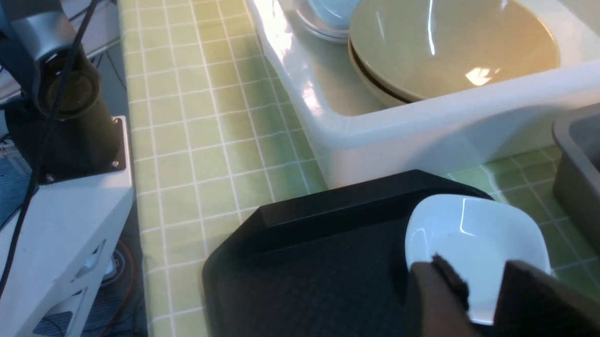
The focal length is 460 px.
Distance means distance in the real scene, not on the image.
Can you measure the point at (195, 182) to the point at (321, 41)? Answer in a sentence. Measured in 3D, the distance from the point at (195, 182) to the point at (321, 41) is 291 mm.
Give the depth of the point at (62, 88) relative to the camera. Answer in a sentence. The camera sees the point at (62, 88) at a depth of 426 mm.
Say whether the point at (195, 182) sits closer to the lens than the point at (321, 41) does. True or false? true
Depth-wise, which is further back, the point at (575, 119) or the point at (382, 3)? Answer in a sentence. Comparing how far the point at (575, 119) and the point at (382, 3) are from the camera, the farther is the point at (382, 3).
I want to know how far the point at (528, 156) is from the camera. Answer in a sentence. The point at (528, 156) appears at a camera distance of 547 mm.
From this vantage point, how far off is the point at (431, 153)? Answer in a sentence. The z-distance from the camera to the point at (431, 153) is 481 mm.
